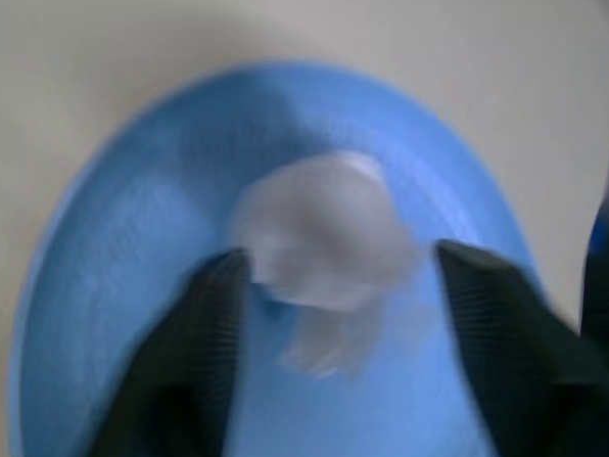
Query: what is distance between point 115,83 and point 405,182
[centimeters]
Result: 12.3 cm
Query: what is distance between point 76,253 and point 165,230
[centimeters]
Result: 2.7 cm
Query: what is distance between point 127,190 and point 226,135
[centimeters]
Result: 4.1 cm
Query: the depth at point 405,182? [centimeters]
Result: 18.2 cm
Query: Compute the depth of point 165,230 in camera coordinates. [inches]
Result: 5.1 in
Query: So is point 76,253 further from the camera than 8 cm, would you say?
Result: Yes
